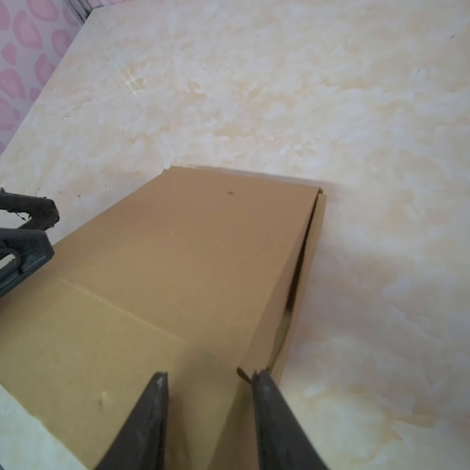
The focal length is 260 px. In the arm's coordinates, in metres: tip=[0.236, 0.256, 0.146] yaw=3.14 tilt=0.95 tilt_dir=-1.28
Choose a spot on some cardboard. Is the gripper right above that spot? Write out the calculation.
Cardboard: at (170, 288)
Going straight down, the gripper lands at: (207, 386)
Error right in the picture ≈ -0.028 m
Error up in the picture ≈ 0.041 m
Picture right, in the arm's axes = (cos(yaw), sin(yaw)) = (cos(3.14), sin(3.14)) = (-1.000, 0.002)
Picture up, in the arm's axes = (-sin(yaw), cos(yaw)) = (-0.002, -1.000)
Move = error right * picture right + error up * picture up = -0.028 * (-1.000, 0.002) + 0.041 * (-0.002, -1.000) = (0.028, -0.041) m
Target = tip + move = (0.236, 0.256) + (0.028, -0.041) = (0.264, 0.215) m
Distance to move = sqrt(0.028^2 + (-0.041)^2) = 0.050 m
Lined up (within 0.02 m)? 0.050 >= 0.02, so no
